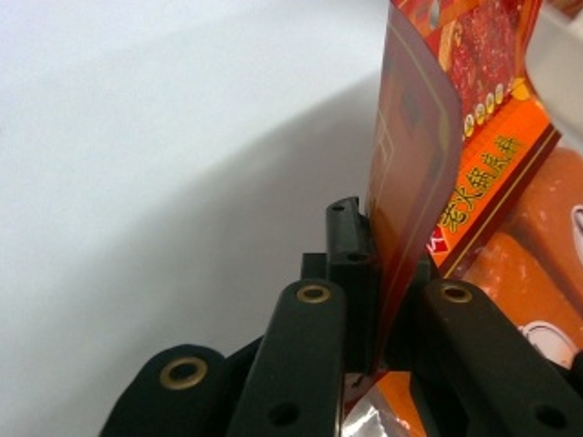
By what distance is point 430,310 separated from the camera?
68 millimetres

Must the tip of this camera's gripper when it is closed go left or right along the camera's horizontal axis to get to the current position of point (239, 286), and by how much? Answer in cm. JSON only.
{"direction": "left", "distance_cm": 3.9}

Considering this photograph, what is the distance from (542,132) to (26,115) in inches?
8.66

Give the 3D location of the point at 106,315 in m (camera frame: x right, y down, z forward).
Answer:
(-0.063, 0.033, 0.140)

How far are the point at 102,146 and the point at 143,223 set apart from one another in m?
0.04

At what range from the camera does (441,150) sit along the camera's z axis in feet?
0.20

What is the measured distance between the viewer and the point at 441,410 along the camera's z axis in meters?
0.07

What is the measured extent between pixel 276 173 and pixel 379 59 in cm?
12.3

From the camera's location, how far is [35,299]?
13.9 centimetres

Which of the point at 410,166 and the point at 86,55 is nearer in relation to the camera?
the point at 410,166

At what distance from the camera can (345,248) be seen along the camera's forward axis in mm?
85

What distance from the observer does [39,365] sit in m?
0.13

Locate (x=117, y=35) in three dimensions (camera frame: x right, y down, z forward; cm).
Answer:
(-9.1, -9.7, 21.4)

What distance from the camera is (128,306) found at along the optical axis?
14.3 cm

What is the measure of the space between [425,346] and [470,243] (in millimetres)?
69

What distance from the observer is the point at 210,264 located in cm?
15.7

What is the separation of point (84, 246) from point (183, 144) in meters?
0.06

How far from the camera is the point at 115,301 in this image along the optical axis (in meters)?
0.14

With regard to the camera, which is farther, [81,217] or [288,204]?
[288,204]

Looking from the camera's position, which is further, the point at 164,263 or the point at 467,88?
the point at 164,263

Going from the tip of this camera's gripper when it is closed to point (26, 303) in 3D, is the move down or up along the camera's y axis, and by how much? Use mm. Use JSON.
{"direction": "down", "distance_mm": 22}

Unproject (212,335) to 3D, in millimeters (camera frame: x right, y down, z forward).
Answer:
(-28, 42, 143)

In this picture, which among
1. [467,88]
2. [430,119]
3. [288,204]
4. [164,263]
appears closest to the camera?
[430,119]

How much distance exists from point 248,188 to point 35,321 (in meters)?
0.09

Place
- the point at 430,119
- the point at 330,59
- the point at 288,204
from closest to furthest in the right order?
the point at 430,119 → the point at 288,204 → the point at 330,59

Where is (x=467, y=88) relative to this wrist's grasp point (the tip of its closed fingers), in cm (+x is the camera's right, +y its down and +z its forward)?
(4.0, -5.1, 1.8)

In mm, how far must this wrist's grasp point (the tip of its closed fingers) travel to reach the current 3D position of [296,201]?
73
